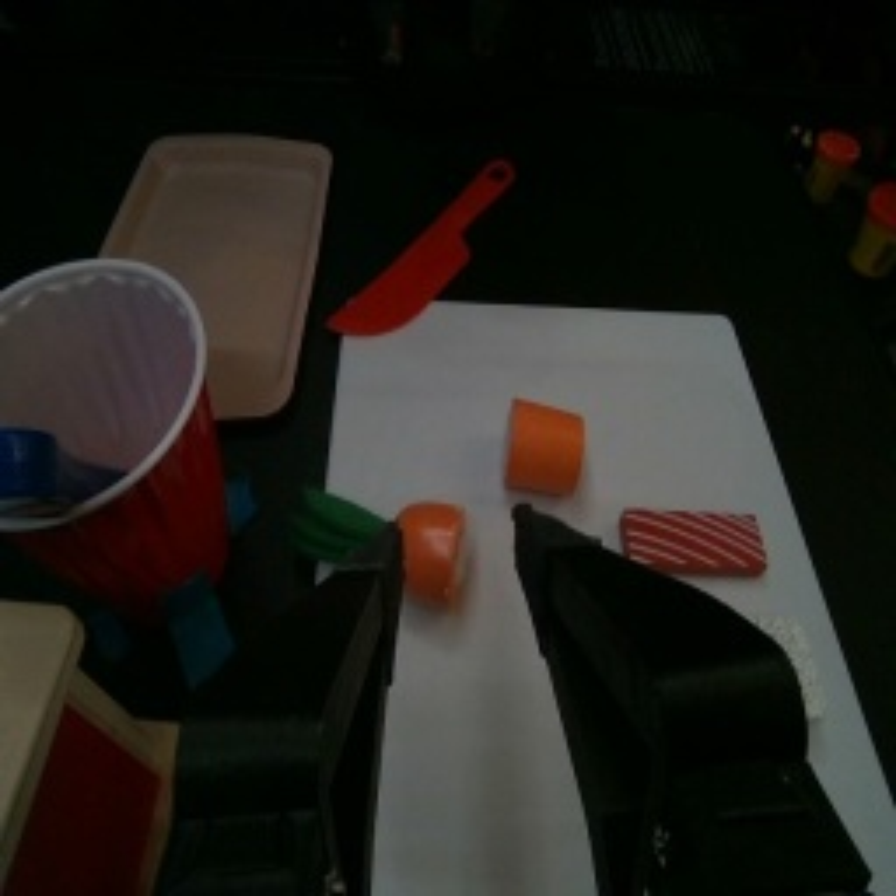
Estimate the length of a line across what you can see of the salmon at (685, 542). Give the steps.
Real size ≈ 7.5 cm
Edge pixels: (620, 540), (763, 546)
Apparent size = √((763 - 620)² + (546 - 540)²) = 143 px
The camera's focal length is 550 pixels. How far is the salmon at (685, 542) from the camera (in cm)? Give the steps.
Distance from the camera = focal length × real size / apparent size = 550 × 7.5 / 143 = 28.8 cm
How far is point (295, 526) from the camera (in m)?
0.282
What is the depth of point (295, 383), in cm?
34.4
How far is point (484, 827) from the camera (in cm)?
23.9
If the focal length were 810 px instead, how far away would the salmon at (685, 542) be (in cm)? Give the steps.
Distance from the camera = focal length × real size / apparent size = 810 × 7.5 / 143 = 42.5 cm
